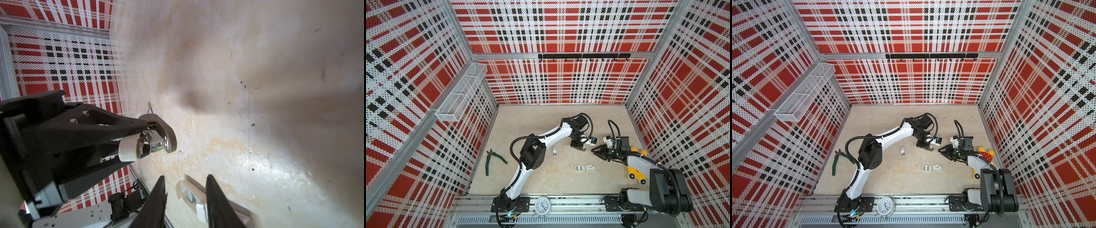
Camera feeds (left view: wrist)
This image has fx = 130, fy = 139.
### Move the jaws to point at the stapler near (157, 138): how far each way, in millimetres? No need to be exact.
For a straight-on approach to the stapler near (157, 138), shift the end effector 27 millimetres left and 2 millimetres up.

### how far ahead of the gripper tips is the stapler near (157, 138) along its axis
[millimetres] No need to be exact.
The stapler near (157, 138) lies ahead of the gripper tips, along the gripper axis, by 49 millimetres.

